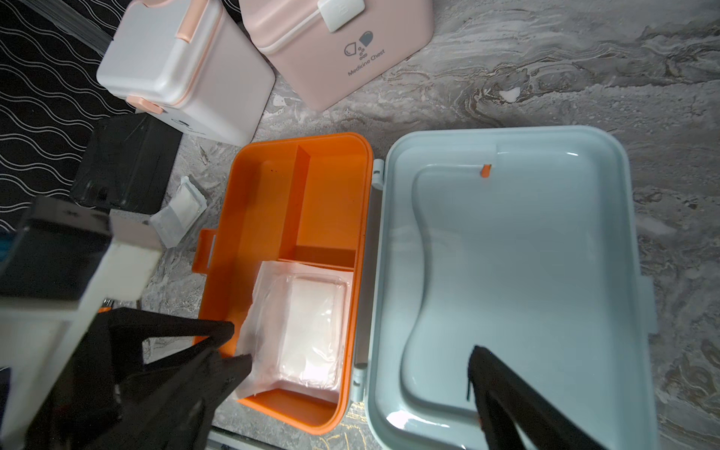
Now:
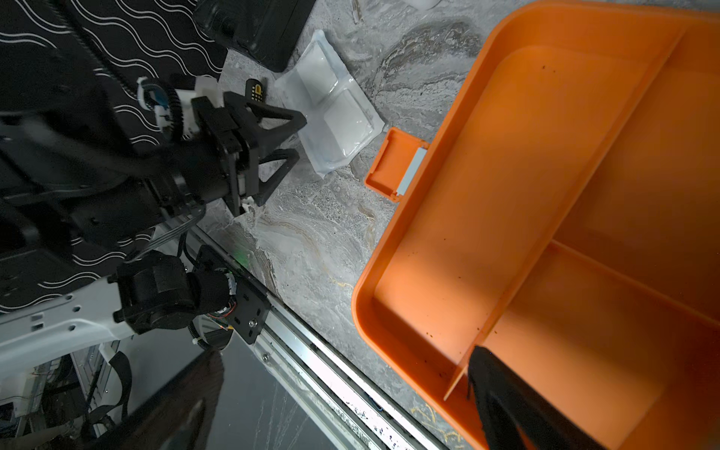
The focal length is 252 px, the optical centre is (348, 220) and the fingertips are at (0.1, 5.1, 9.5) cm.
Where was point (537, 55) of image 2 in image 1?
[268, 165]
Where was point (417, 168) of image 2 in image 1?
[214, 249]
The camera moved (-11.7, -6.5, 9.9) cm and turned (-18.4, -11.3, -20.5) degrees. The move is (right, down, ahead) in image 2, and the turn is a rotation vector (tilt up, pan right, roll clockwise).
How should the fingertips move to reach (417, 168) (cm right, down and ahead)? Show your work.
In image 1: (214, 249)
Lens distortion: small
Without the rotation = (214, 249) rotated by (18.4, 11.3, 20.5) degrees = (280, 131)
Parallax in x = 280 - 417 = -137 px
Pixels from centre = 280 - 348 = -68 px
Depth = (focal length · move right - pixels from centre · move ahead) / parallax = (252 · (-11.7) - (-68) · 9.9) / (-137) = (-2948.4 - (-673.2)) / (-137) = -2275.2 / (-137) = 16.6 cm
Right of the camera ≈ 4.5 cm
Down from the camera ≈ -3.2 cm
Offset = (right, down, depth) - fingertips = (4.5, -3.2, 16.6) - (0.1, 5.1, 9.5) = (4.4, -8.3, 7.1) cm
If I closed now, would that point be between the fingertips? no
